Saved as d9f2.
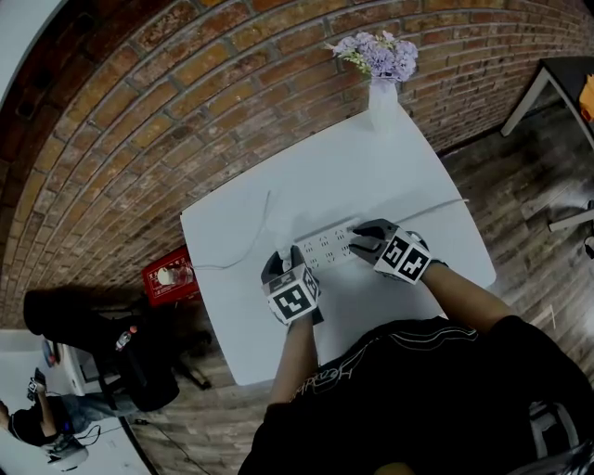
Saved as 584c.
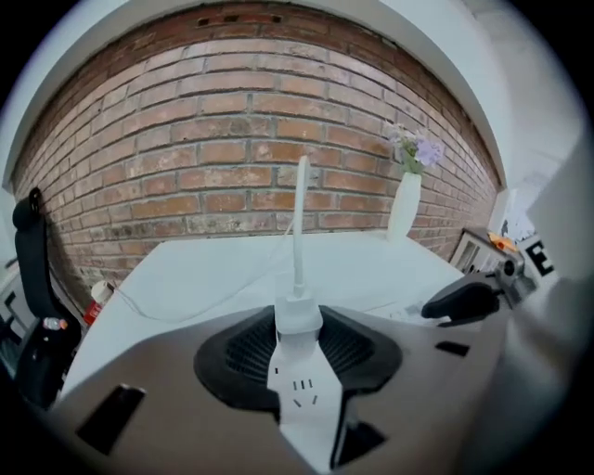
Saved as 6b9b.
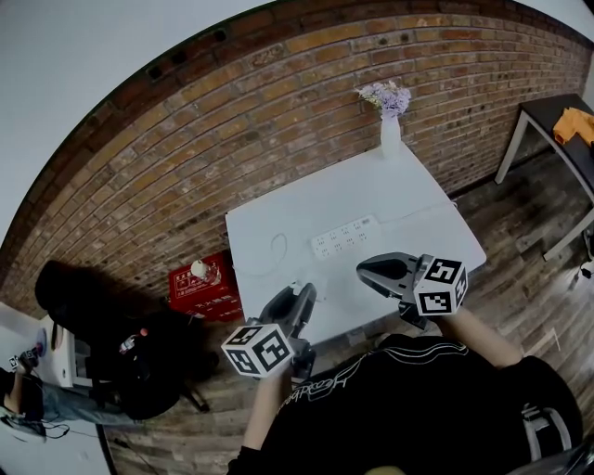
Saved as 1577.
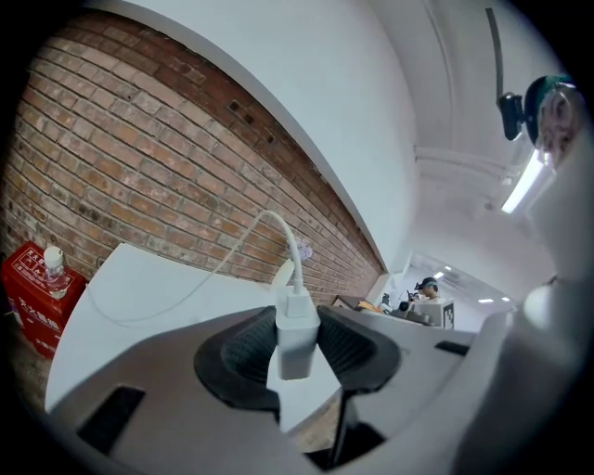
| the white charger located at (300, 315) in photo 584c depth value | 97 millimeters |
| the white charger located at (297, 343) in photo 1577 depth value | 92 millimeters |
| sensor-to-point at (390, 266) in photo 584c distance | 288 millimeters |
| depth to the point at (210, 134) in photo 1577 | 383 millimeters |
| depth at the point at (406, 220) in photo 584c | 350 millimeters |
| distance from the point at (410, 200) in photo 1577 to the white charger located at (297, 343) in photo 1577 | 2526 millimeters |
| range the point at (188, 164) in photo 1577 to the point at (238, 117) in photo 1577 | 258 millimeters |
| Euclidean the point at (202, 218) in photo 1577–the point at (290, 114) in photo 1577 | 498 millimeters |
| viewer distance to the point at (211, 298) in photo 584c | 198 millimeters |
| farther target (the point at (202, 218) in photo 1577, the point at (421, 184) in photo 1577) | the point at (421, 184) in photo 1577 |
